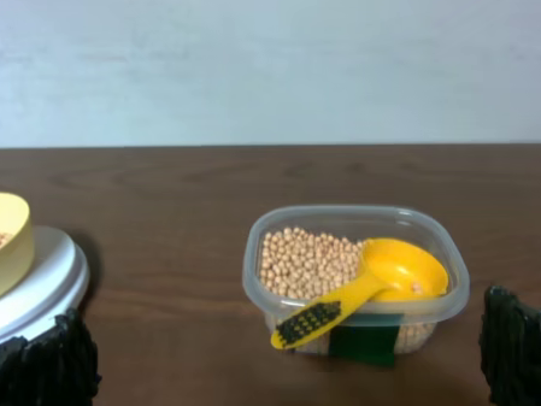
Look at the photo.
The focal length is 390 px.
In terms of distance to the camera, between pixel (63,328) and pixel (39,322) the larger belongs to pixel (39,322).
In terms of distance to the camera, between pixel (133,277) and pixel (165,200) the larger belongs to pixel (165,200).
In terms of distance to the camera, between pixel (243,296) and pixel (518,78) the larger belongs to pixel (518,78).
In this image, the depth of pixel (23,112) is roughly 61 cm.
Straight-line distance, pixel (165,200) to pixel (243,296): 20 cm.
